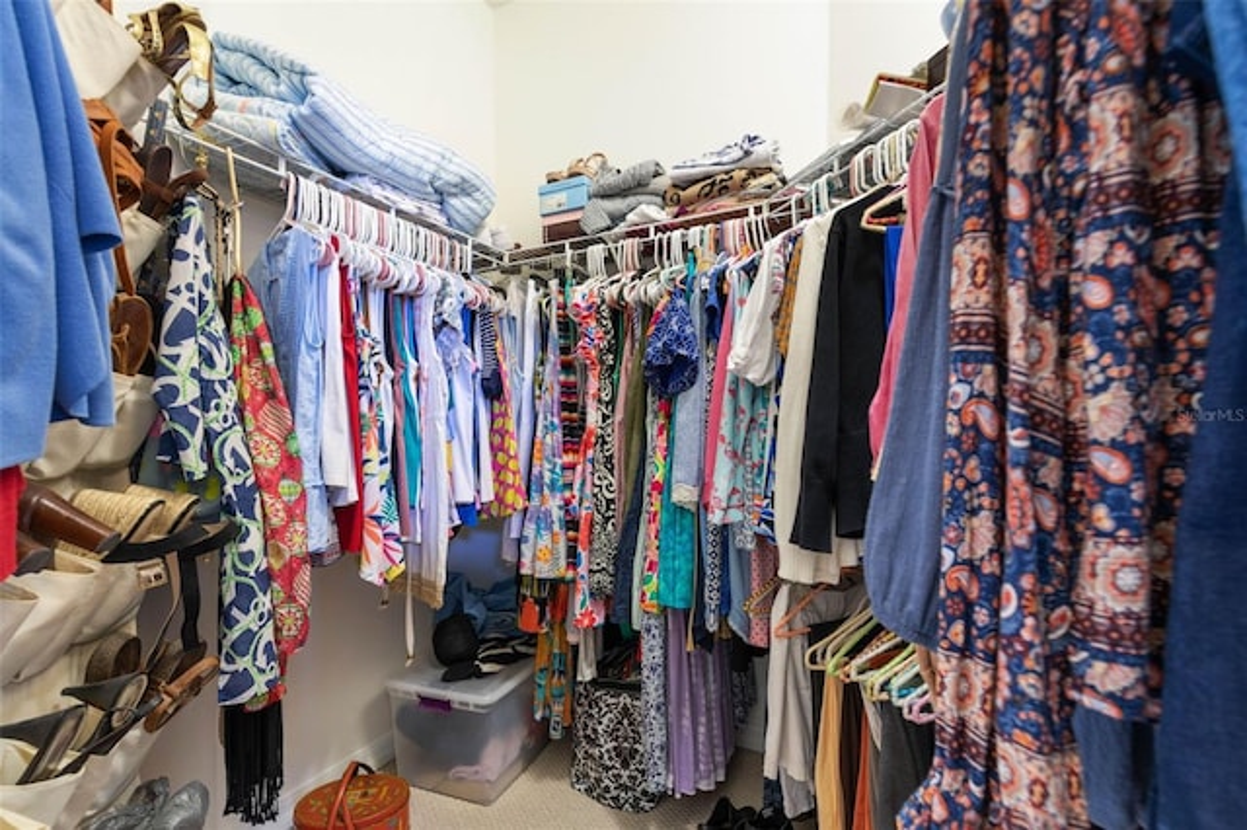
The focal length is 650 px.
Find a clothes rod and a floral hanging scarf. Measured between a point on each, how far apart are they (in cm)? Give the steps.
Clothes rod: pixel (334, 184), depth ≈ 148.7 cm
Floral hanging scarf: pixel (273, 464), depth ≈ 112.2 cm
Offset in the image plane ≈ 61.8 cm
Depth offset = 148.7 − 112.2 = 36.5 cm
Straight-line distance = √(offset in the image plane² + depth offset²) = √(61.8² + 36.5²) = 71.8 cm
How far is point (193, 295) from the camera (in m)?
1.033
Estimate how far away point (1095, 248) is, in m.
0.522
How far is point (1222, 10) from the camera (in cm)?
46.0
